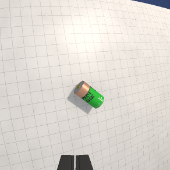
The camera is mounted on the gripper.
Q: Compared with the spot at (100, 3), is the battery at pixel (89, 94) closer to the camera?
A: Yes.
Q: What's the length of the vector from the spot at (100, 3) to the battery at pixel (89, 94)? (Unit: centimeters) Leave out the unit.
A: 25.3
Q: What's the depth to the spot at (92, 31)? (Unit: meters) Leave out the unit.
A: 0.409
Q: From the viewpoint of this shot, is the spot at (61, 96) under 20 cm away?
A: No.
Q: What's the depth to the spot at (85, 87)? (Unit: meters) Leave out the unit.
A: 0.353
